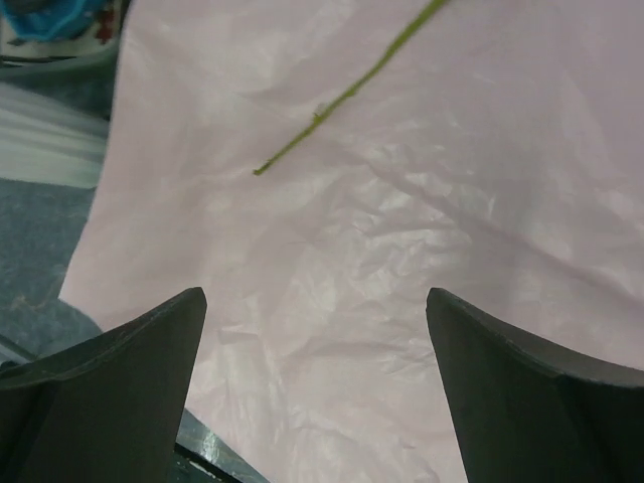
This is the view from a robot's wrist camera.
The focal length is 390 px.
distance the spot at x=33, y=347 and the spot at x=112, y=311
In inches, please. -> 7.3 in
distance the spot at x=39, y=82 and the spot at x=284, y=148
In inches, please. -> 11.6 in
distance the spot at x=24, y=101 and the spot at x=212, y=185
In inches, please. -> 6.9 in
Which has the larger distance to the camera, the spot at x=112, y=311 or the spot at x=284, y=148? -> the spot at x=112, y=311
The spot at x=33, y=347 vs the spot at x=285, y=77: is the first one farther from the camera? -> yep
